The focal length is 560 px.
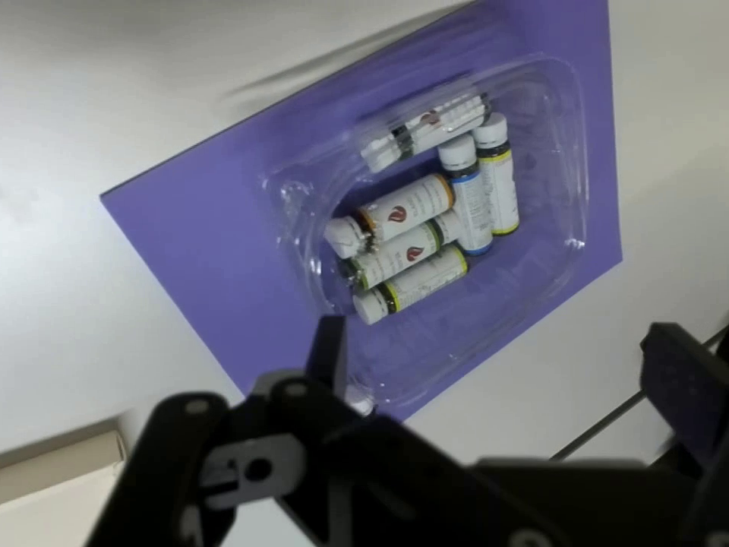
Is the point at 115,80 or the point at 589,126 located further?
the point at 589,126

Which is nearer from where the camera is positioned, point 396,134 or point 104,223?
point 104,223

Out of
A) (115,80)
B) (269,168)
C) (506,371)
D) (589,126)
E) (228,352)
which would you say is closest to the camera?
(115,80)

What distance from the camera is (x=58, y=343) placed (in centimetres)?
28.6

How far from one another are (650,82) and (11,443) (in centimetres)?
48.3

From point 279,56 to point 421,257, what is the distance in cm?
14.1

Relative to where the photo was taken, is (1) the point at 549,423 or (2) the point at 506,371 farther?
(1) the point at 549,423

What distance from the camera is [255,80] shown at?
277 mm

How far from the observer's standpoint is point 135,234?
280 millimetres

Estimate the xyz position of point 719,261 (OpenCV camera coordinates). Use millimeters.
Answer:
(397, -13, 605)

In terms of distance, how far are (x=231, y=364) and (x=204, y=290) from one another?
0.179 feet

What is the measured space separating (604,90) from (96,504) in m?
0.431

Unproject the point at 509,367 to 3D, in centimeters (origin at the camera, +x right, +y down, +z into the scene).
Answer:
(12.8, 8.3, 48.7)

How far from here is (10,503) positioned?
0.291 meters

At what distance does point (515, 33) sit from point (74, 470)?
13.98 inches

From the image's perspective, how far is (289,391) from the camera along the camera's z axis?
0.376 ft

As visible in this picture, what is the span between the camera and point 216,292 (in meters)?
0.314

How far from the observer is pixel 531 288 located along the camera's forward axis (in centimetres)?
45.2

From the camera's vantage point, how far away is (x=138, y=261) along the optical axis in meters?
0.288

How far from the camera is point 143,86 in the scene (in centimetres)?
25.5

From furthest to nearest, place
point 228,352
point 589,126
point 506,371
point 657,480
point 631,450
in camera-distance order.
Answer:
point 631,450, point 506,371, point 589,126, point 228,352, point 657,480

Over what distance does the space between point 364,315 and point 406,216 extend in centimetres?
7.1

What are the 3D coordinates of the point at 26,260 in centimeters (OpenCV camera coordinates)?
(-15.4, -0.6, 26.3)
